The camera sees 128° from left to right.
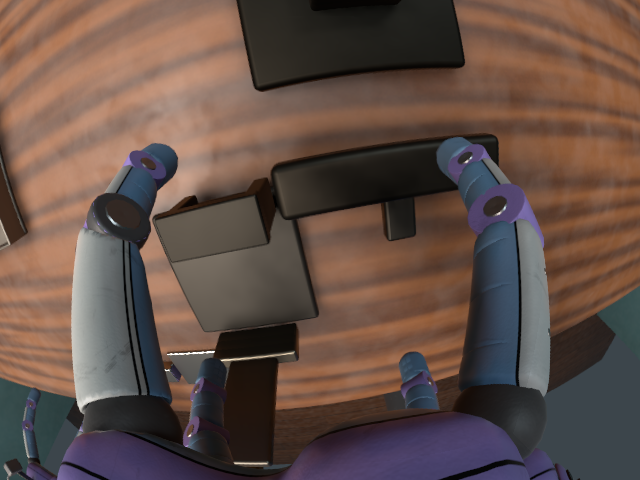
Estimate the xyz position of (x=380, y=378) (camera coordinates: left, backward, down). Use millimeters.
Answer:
(-87, -373, 200)

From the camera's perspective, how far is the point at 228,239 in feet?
0.62

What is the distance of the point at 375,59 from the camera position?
0.614ft

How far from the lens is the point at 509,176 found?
25.3 centimetres

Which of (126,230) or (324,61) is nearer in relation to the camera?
(126,230)

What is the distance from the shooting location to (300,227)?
26.6cm

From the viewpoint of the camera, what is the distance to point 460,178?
0.11 meters

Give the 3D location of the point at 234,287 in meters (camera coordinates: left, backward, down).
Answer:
(0.086, -0.278, 0.048)

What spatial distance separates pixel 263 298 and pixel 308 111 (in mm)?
185

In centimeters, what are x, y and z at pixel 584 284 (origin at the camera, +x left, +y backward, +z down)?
(-45.2, -33.6, 7.6)

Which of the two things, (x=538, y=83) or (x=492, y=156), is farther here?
(x=538, y=83)

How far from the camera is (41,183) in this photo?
8.71 inches

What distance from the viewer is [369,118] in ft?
0.74

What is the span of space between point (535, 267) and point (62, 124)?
38.0 cm

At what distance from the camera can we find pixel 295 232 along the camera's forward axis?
256 mm

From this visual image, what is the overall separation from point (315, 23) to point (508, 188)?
18.7cm

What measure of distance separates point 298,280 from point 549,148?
318 mm

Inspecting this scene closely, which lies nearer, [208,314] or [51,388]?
[208,314]

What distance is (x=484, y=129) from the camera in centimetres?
23.1

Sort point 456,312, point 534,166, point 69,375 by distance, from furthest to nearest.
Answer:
point 69,375, point 456,312, point 534,166

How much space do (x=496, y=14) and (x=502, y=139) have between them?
0.433 feet

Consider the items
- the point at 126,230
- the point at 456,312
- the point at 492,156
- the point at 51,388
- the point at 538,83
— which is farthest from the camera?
the point at 51,388

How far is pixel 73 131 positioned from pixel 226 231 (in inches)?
8.75
